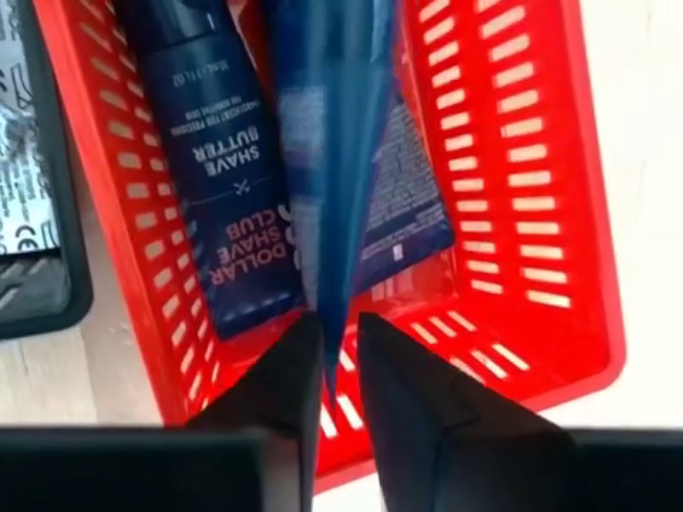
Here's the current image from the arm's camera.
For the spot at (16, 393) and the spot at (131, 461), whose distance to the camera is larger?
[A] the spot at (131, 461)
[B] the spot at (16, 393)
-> [B] the spot at (16, 393)
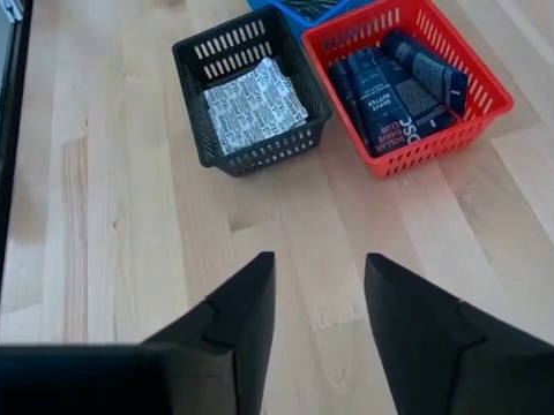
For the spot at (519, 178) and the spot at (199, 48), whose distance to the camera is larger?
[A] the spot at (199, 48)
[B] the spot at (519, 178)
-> [A] the spot at (199, 48)
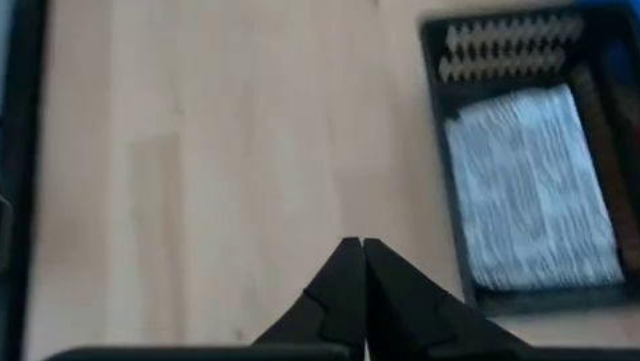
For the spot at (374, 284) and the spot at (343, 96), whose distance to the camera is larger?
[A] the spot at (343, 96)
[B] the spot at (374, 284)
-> [A] the spot at (343, 96)
